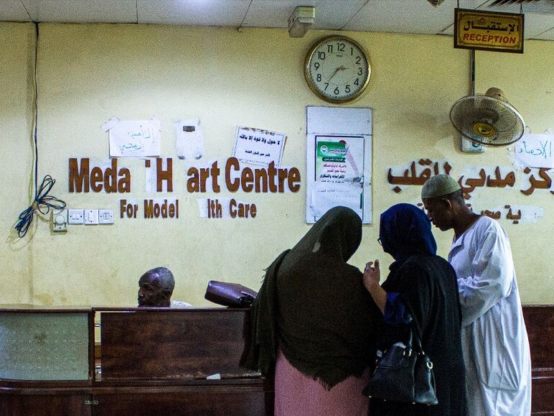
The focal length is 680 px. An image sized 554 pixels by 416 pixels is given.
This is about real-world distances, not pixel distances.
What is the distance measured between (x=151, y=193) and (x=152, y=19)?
48.3 inches

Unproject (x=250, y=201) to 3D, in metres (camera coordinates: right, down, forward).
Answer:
(-0.20, -0.05, 4.96)

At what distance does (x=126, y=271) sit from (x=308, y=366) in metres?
2.48

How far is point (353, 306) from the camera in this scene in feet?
8.48

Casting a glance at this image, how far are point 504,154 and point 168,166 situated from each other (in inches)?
102

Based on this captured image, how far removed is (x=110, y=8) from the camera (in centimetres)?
453

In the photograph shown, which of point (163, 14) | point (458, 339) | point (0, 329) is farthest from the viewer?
point (163, 14)

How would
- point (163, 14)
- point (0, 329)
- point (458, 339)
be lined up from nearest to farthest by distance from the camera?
point (458, 339)
point (0, 329)
point (163, 14)

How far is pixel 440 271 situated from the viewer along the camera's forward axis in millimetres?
2461

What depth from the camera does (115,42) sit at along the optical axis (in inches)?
191

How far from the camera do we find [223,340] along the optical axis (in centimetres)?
301

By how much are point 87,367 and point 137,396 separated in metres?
0.26

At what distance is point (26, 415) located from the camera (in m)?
3.01

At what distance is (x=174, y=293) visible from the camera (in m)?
4.85

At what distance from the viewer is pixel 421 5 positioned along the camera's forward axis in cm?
452

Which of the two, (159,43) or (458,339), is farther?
(159,43)

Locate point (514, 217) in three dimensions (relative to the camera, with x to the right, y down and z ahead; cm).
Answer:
(185, 7, 529)

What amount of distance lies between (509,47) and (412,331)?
92.4 inches

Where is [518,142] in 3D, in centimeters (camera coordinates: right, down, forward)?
(188, -51, 529)

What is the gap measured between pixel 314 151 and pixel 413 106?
858mm

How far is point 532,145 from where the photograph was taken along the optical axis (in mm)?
5337

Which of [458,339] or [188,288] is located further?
[188,288]
